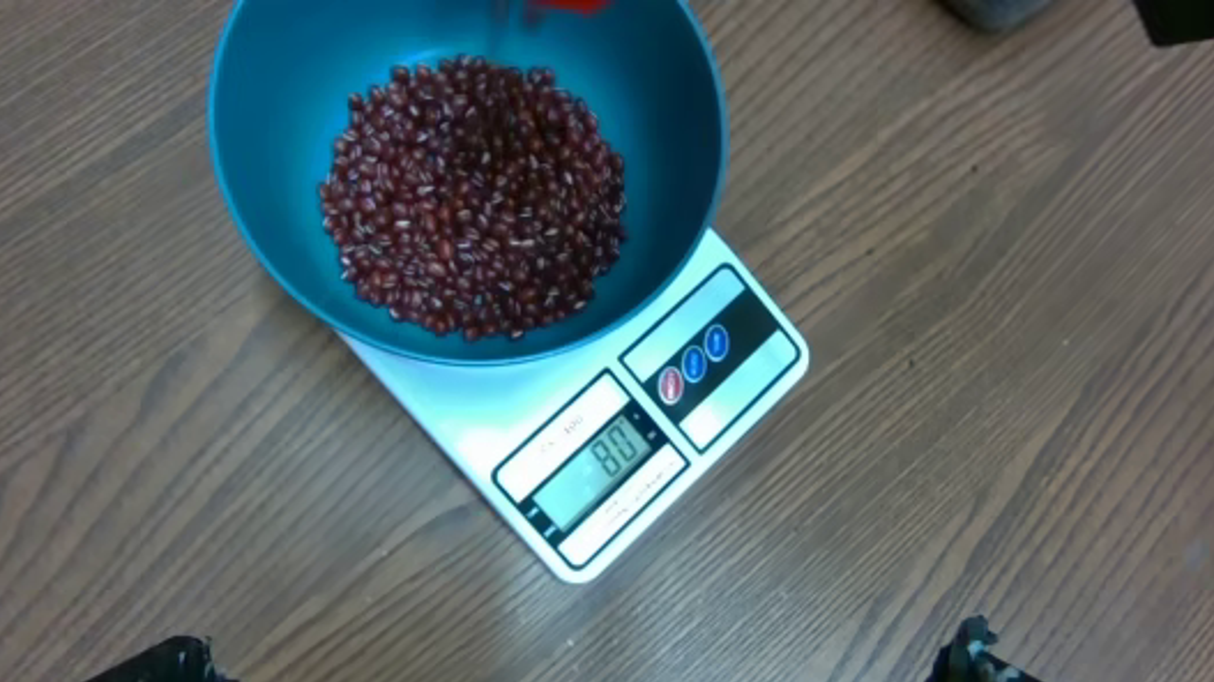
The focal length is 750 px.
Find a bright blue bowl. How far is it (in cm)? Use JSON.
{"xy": [309, 49], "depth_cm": 27.0}
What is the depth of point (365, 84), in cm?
29.5
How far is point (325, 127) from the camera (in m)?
0.288
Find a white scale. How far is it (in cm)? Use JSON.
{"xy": [586, 434], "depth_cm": 31.4}
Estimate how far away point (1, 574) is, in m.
0.295
